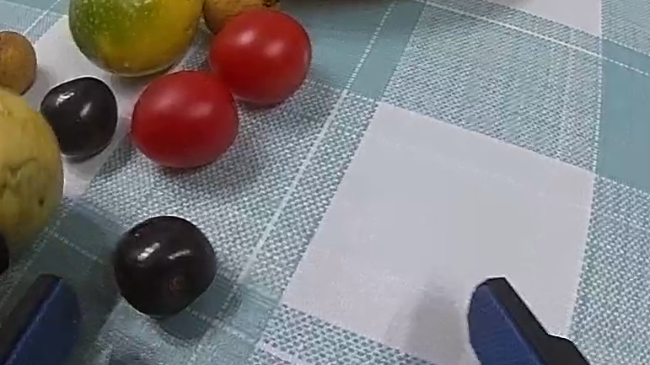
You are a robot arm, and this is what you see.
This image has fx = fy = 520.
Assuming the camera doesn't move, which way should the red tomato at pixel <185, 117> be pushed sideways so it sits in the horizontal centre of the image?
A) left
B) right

B

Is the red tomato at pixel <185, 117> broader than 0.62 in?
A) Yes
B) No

A

